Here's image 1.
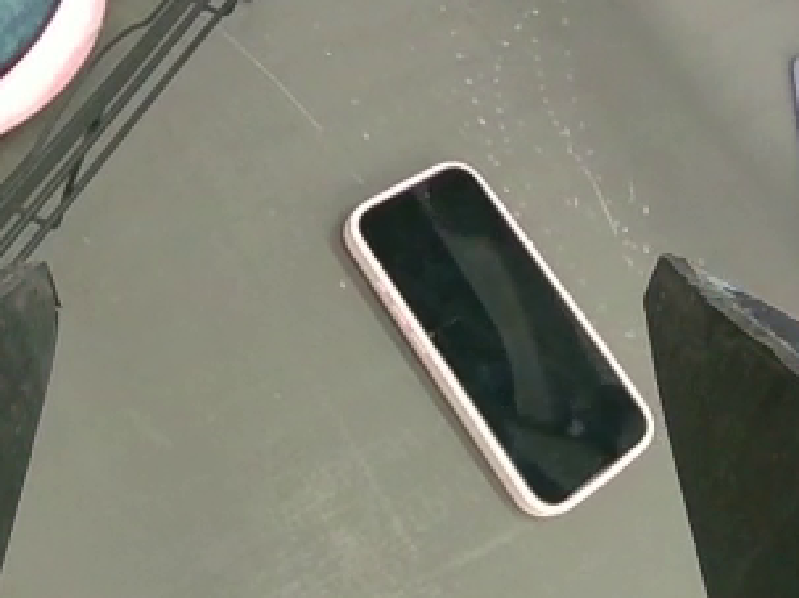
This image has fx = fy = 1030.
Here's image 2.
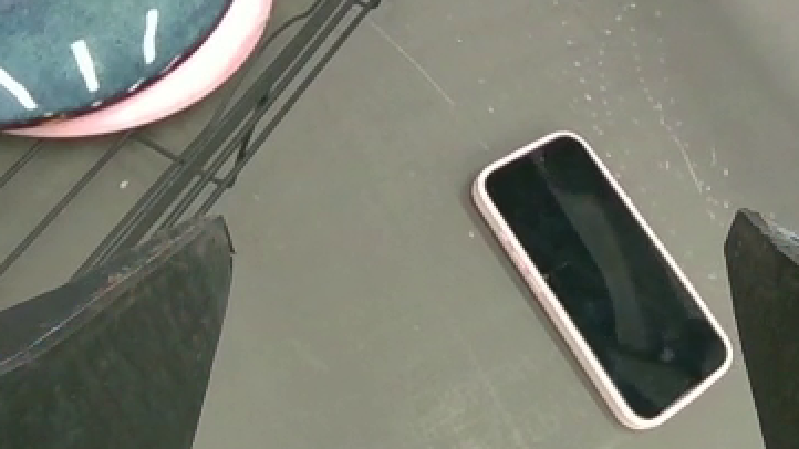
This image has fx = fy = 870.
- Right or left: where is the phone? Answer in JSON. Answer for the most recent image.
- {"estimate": "right"}
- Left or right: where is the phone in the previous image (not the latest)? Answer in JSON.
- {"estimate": "right"}
